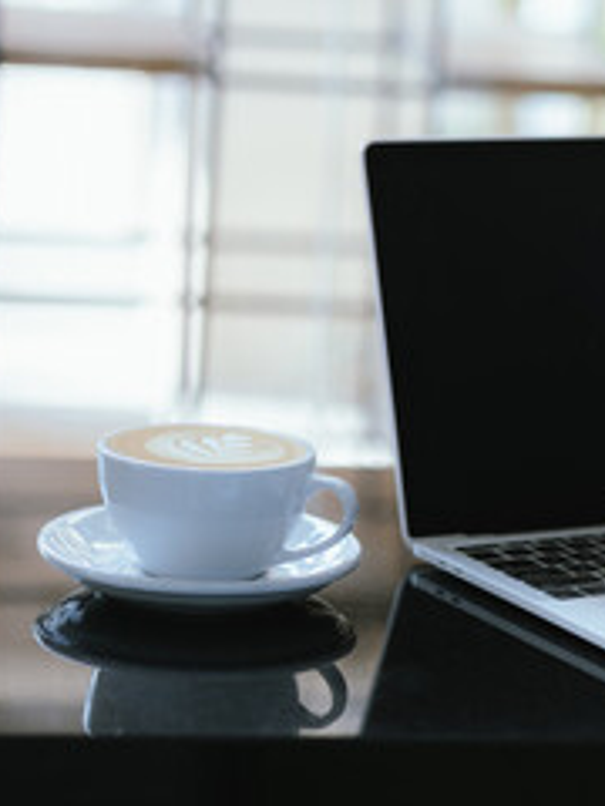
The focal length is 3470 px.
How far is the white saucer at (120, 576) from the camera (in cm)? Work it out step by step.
Edge pixels: (36, 550), (358, 564)
True size ≈ 14.8 cm
Apparent size = √((358 - 36)² + (564 - 550)²) = 322 px
Depth = focal length · true size / apparent size = 3470 · 14.8 / 322 = 159.5 cm
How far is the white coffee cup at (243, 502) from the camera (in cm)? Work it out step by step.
Edge pixels: (101, 500), (357, 500)
True size ≈ 11.6 cm
Apparent size = 357 - 101 = 256 px
Depth = focal length · true size / apparent size = 3470 · 11.6 / 256 = 157.2 cm
